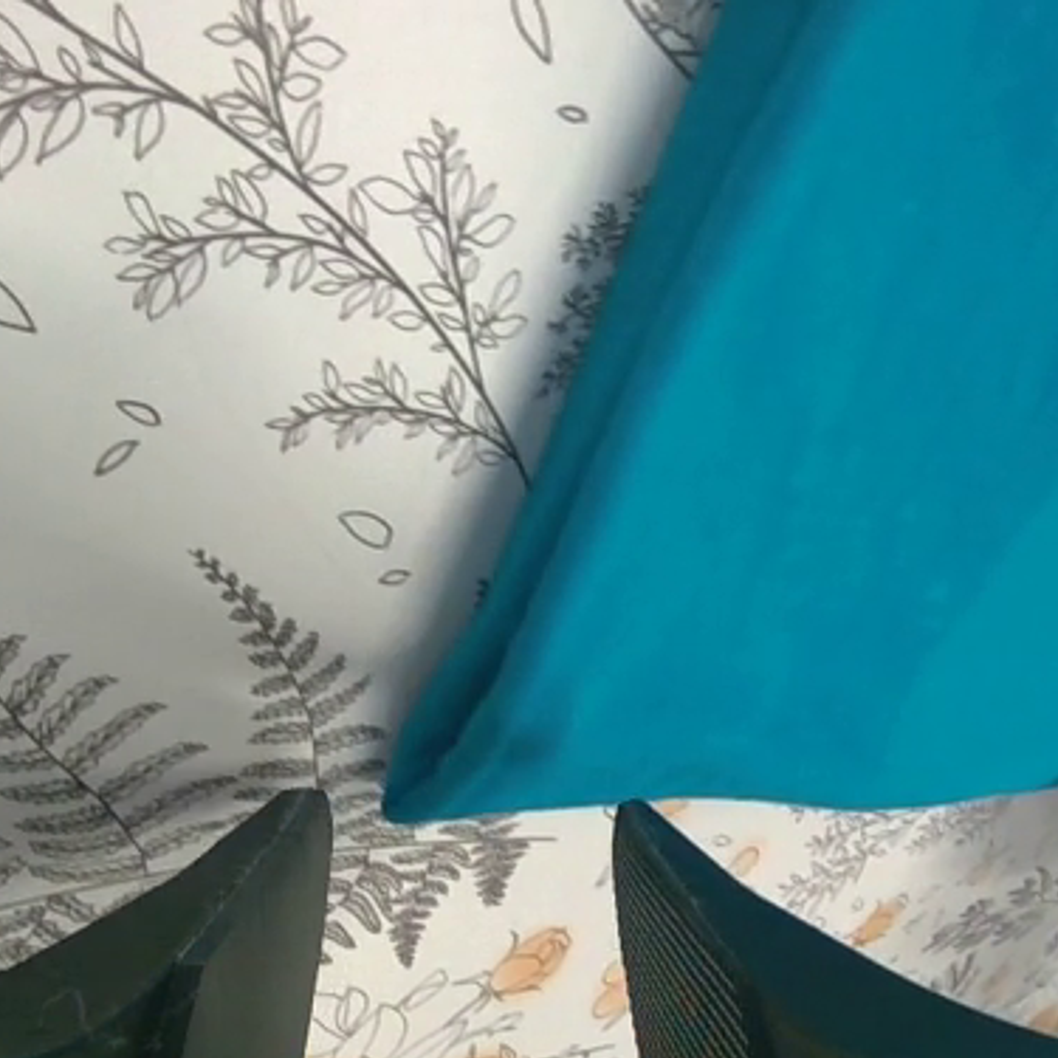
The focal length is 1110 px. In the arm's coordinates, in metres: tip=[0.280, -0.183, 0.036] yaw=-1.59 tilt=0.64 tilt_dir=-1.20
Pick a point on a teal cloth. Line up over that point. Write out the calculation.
Teal cloth: pixel (997, 297)
Where the gripper would land: (417, 775)
Error right in the image ~ 0.102 m
Error up in the image ~ 0.051 m
Image right, in the arm's axes = (cos(yaw), sin(yaw)) = (cos(-1.59), sin(-1.59)) = (-0.019, -1.000)
Image up, in the arm's axes = (-sin(yaw), cos(yaw)) = (1.000, -0.019)
Move = error right * image right + error up * image up = 0.102 * (-0.019, -1.000) + 0.051 * (1.000, -0.019) = (0.049, -0.103) m
Target = tip + move = (0.280, -0.183) + (0.049, -0.103) = (0.329, -0.286) m
Distance to move = sqrt(0.049**2 + (-0.103)**2) = 0.114 m
Lined up before moving (within 0.02 m)? 0.114 >= 0.02, so no
